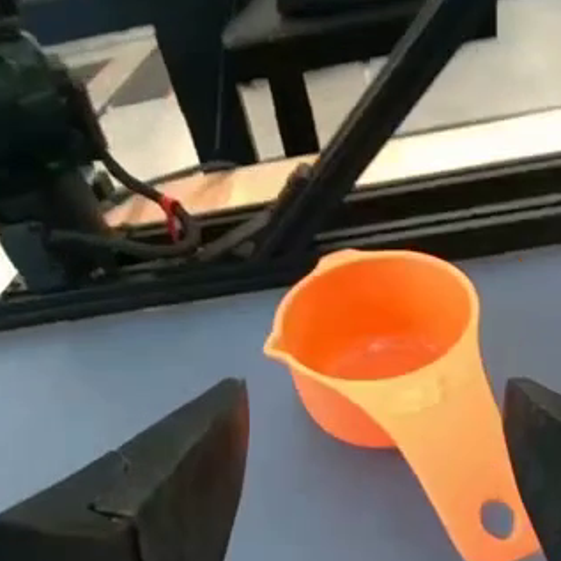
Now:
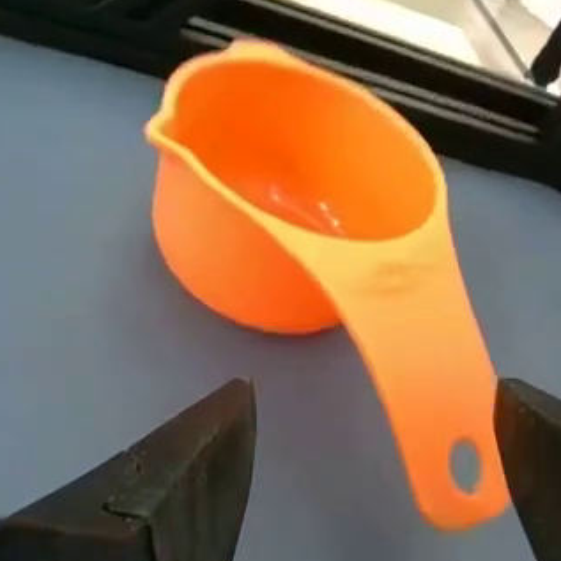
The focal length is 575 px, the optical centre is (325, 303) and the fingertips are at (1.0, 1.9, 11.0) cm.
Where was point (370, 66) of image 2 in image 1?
[468, 199]
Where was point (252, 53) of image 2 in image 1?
[333, 265]
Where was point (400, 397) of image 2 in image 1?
[435, 484]
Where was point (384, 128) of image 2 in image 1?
[437, 274]
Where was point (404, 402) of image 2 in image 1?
[438, 485]
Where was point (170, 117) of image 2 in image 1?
[278, 335]
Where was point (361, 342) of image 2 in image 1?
[403, 451]
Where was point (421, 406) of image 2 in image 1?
[453, 485]
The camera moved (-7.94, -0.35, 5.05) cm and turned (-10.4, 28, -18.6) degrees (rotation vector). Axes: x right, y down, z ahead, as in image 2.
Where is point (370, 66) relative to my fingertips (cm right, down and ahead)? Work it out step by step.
Match in image 1: (468, 199)
Lens distortion: small
Corrected for the turn = (468, 199) rotated by (10.4, -28, 18.6) degrees = (230, 96)
Parallax in x = 230 - 370 = -140 px
Pixels from centre = 230 - 325 = -95 px
Depth = (focal length * move right - pixels from centre * move ahead) / parallax = (575 * (-7.94) - (-95) * 5.05) / (-140) = (-4565.5 - (-479.75)) / (-140) = -4085.75 / (-140) = 29.2 cm
Right of the camera = (x - centre x) * depth / focal length = (370 - 325) * 29.2 / 575 = 2.3 cm
Down from the camera = (y - centre y) * depth / focal length = (66 - 303) * 29.2 / 575 = -12.0 cm
Offset = (right, down, depth) - fingertips = (2.3, -12.0, 29.2) - (1.0, 1.9, 11.0) = (1.3, -13.9, 18.2) cm
If I closed now, would that point be between the fingertips? no
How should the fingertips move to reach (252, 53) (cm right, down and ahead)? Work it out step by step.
Match in image 1: (333, 265)
Lens distortion: small
Corrected for the turn = (333, 265) rotated by (10.4, -28, 18.6) degrees = (63, 101)
Parallax in x = 63 - 252 = -189 px
Pixels from centre = 63 - 325 = -262 px
Depth = (focal length * move right - pixels from centre * move ahead) / parallax = (575 * (-7.94) - (-262) * 5.05) / (-189) = (-4565.5 - (-1323.1)) / (-189) = -3242.4 / (-189) = 17.2 cm
Right of the camera = (x - centre x) * depth / focal length = (252 - 325) * 17.2 / 575 = -2.2 cm
Down from the camera = (y - centre y) * depth / focal length = (53 - 303) * 17.2 / 575 = -7.5 cm
Offset = (right, down, depth) - fingertips = (-2.2, -7.5, 17.2) - (1.0, 1.9, 11.0) = (-3.2, -9.4, 6.2) cm
If I closed now, would that point be between the fingertips? no
